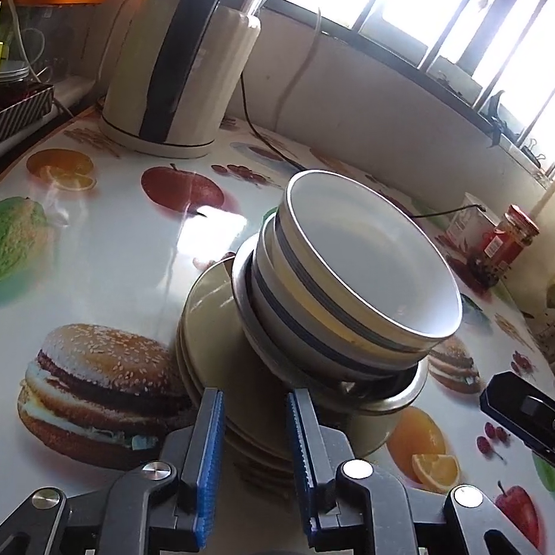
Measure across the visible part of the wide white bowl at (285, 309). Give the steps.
Real size ~ 8.1 cm
Edge pixels: (252, 259), (375, 378)
Size in pixels = sqrt((375 - 252)**2 + (378 - 259)**2) = 171 px
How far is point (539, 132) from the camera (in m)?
0.56
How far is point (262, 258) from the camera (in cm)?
17.1
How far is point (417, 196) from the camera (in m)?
0.66
